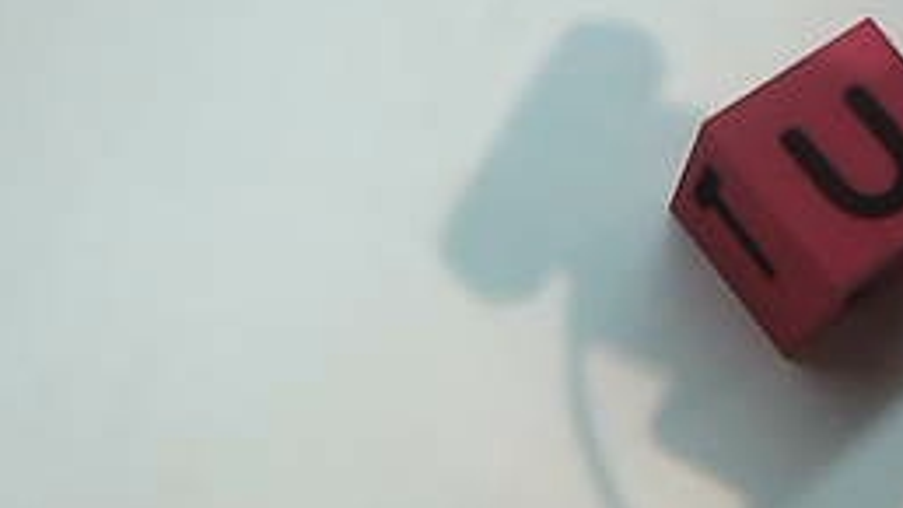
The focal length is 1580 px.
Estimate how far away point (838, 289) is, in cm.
36.3
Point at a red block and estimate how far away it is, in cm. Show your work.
Location: (799, 204)
Edges: (756, 91), (893, 268)
Size in pixels = sqrt((893 - 756)^2 + (268 - 91)^2) = 224 px
Real size ≈ 5.3 cm
Distance from the camera = focal length * real size / size in pixels = 1580 * 5.3 / 224 = 37.4 cm
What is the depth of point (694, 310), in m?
0.41
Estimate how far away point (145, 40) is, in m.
0.43
